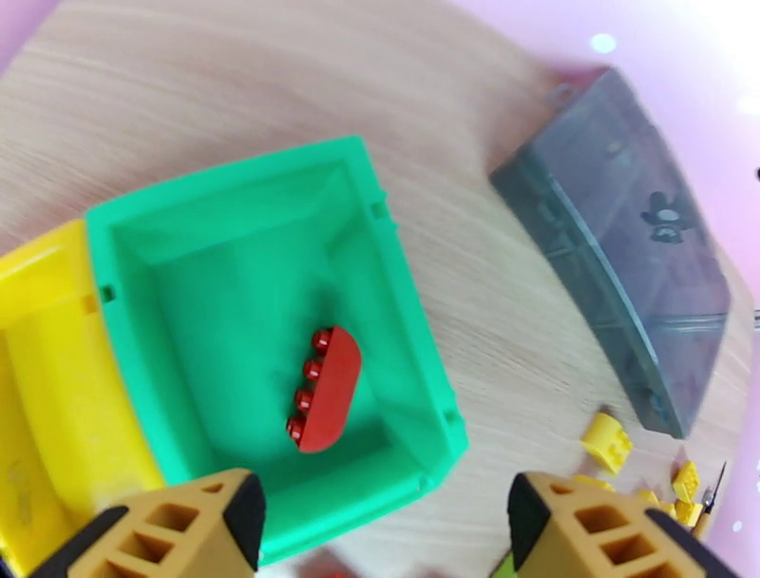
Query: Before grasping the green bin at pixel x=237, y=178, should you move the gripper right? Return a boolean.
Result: false
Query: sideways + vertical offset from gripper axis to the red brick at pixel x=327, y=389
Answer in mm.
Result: 29 millimeters to the left, 41 millimeters down
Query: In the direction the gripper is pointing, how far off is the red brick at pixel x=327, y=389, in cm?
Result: 8.8 centimeters
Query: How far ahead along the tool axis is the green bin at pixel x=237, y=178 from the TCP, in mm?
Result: 89 millimeters
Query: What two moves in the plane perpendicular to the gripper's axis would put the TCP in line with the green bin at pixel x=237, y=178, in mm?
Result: 58 millimeters to the left, 59 millimeters up
